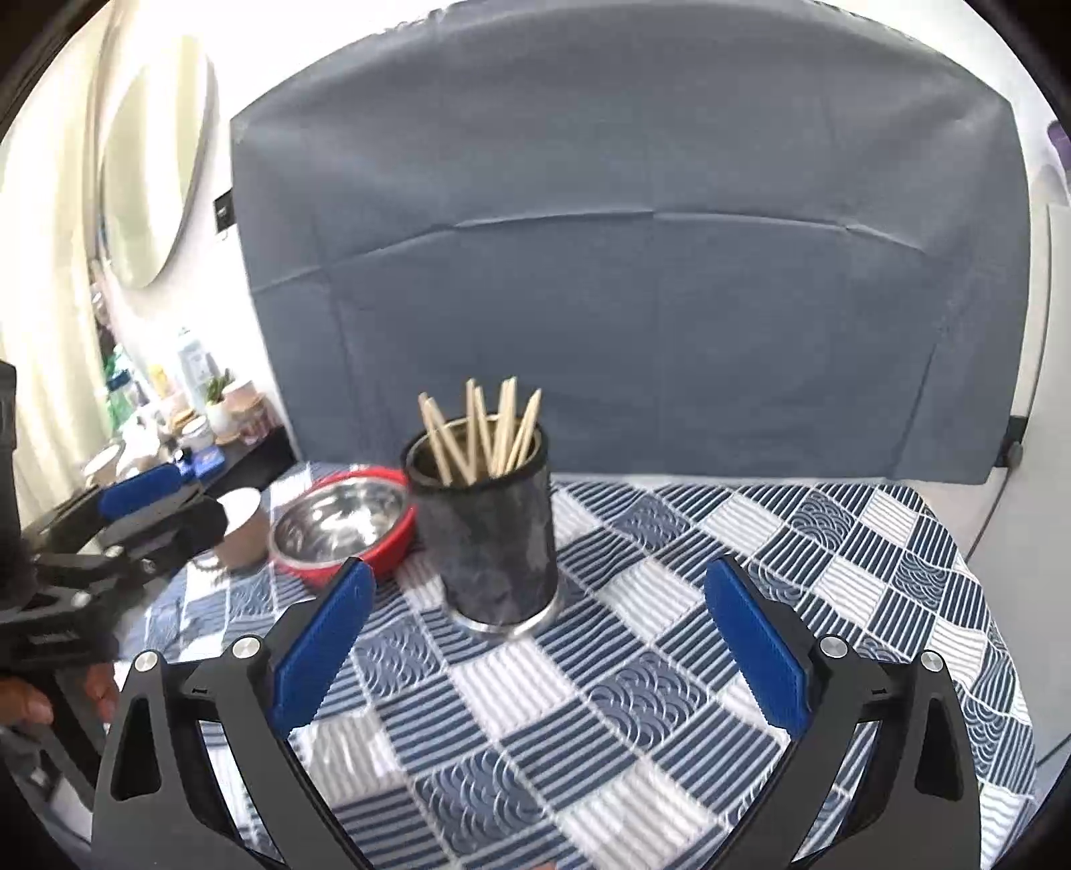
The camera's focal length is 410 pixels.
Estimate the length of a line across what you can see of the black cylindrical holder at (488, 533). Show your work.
Real size ≈ 9.7 cm
Edges: (421, 539), (552, 527)
Apparent size = √((552 − 421)² + (539 − 527)²) = 132 px
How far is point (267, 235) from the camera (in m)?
0.443
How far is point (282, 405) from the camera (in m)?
0.598
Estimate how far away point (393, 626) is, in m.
0.340
